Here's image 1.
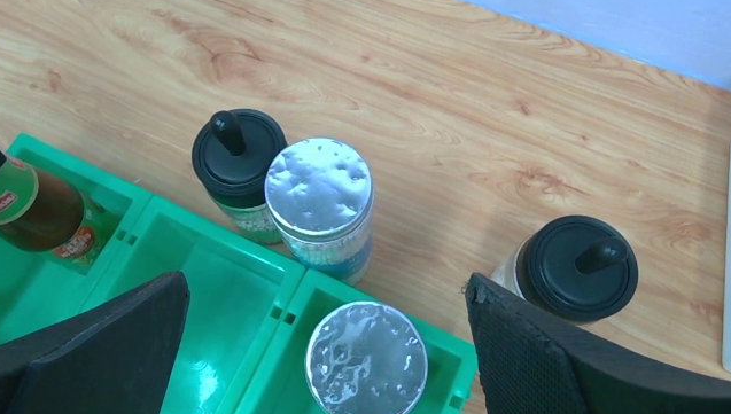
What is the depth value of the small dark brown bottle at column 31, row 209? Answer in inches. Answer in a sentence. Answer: The camera is separated from the small dark brown bottle at column 31, row 209 by 10.6 inches.
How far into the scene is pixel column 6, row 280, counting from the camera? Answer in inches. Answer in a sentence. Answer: Looking through the camera, pixel column 6, row 280 is about 14.8 inches away.
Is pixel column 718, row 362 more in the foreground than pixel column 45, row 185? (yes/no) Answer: No.
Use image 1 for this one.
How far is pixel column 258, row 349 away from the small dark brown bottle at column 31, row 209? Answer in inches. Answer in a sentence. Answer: The straight-line distance between pixel column 258, row 349 and the small dark brown bottle at column 31, row 209 is 6.1 inches.
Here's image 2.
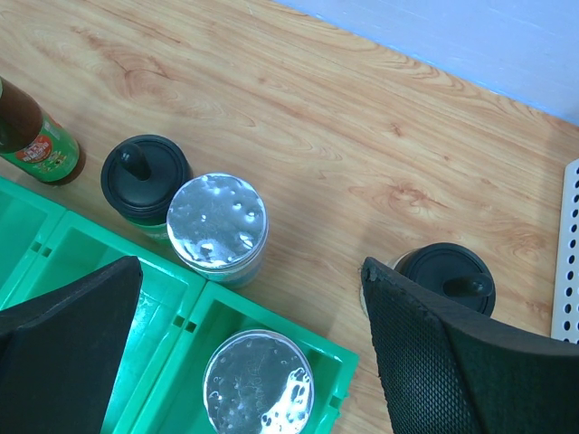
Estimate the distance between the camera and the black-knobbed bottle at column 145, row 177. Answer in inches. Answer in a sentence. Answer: The image puts the black-knobbed bottle at column 145, row 177 at a depth of 10.1 inches.
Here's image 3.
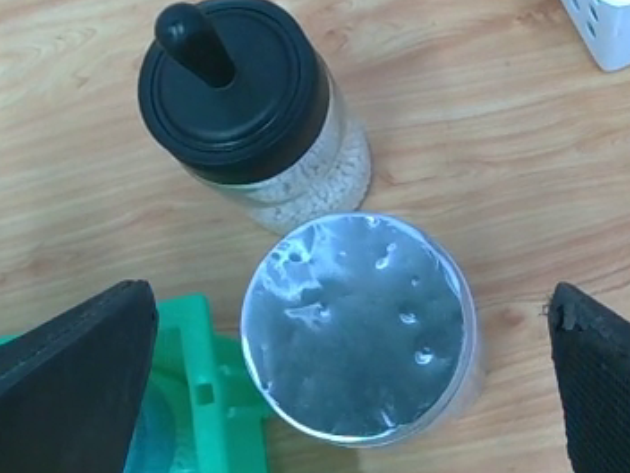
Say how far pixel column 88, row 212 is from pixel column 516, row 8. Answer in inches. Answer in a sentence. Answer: The real-world distance between pixel column 88, row 212 and pixel column 516, row 8 is approximately 9.0 inches.
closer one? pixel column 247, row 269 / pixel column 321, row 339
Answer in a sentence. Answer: Comparing how far pixel column 247, row 269 and pixel column 321, row 339 are from the camera, the nearer is pixel column 321, row 339.
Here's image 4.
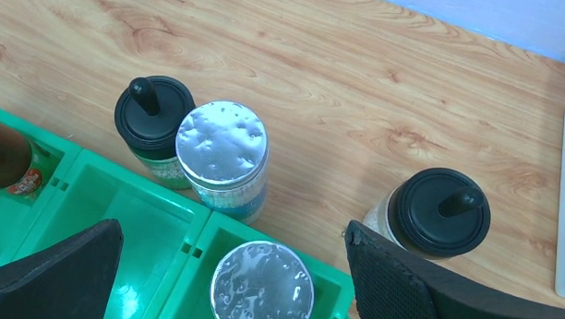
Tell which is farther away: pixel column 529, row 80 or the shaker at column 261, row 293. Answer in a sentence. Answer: Ranking pixel column 529, row 80 and the shaker at column 261, row 293 by depth, the farther comes out as pixel column 529, row 80.
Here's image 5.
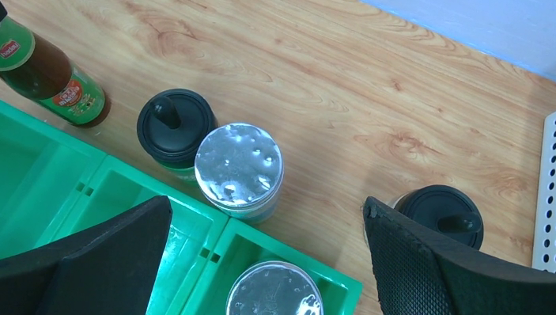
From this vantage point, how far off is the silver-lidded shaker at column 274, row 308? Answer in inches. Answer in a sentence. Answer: The camera is separated from the silver-lidded shaker at column 274, row 308 by 7.7 inches.
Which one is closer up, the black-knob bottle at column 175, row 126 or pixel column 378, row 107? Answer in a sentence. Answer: Looking at the black-knob bottle at column 175, row 126 and pixel column 378, row 107, what sits nearer the lens is the black-knob bottle at column 175, row 126.
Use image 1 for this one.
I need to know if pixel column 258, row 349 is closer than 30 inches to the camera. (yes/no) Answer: Yes.
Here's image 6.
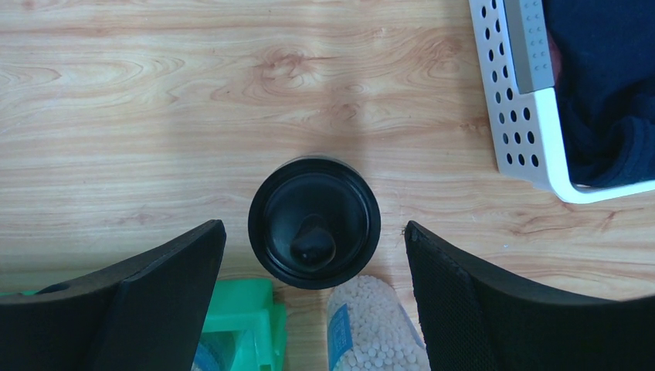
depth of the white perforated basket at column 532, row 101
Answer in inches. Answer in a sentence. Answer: The camera sees the white perforated basket at column 532, row 101 at a depth of 7.0 inches.
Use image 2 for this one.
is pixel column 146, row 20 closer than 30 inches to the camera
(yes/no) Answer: Yes.
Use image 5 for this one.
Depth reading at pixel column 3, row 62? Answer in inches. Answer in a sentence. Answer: The camera is separated from pixel column 3, row 62 by 9.7 inches.
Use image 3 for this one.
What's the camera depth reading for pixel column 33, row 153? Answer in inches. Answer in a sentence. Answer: Measured from the camera, pixel column 33, row 153 is 15.7 inches away.
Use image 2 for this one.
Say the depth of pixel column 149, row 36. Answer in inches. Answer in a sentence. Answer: Looking through the camera, pixel column 149, row 36 is about 16.3 inches away.
